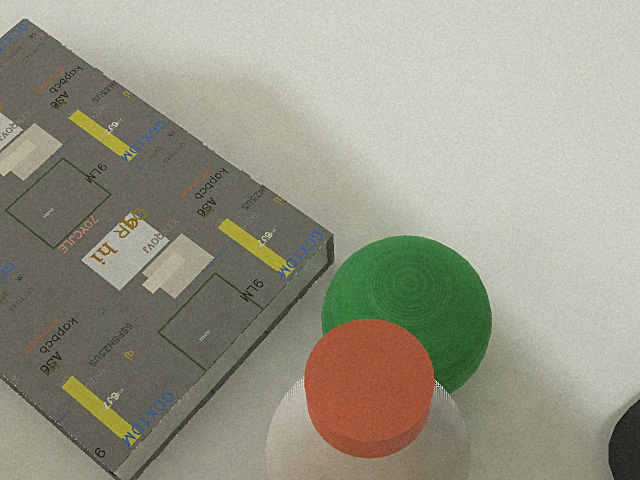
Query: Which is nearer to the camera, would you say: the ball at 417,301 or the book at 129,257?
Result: Going with the ball.
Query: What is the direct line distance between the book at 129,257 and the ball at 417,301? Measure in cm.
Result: approx 13.0 centimeters
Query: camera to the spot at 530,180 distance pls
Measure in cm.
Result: Around 47.2 centimeters.
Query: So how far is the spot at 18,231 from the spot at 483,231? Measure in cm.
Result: Just about 20.3 centimeters.
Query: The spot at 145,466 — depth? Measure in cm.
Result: The spot at 145,466 sits about 41.3 centimeters away.
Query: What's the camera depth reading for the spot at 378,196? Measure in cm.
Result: Approximately 47.1 centimeters.
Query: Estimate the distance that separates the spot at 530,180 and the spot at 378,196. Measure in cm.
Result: That's roughly 7.0 centimeters.
